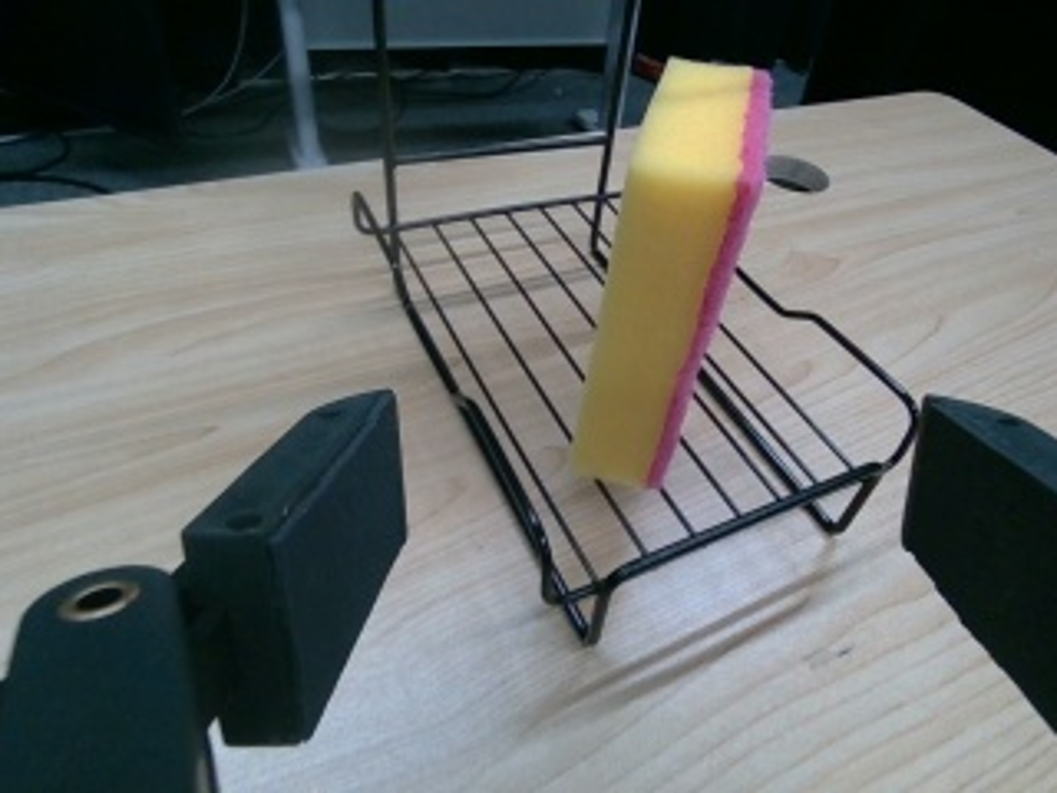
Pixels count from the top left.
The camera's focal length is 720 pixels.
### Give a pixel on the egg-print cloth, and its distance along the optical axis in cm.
Can't see any egg-print cloth

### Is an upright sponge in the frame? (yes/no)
Yes

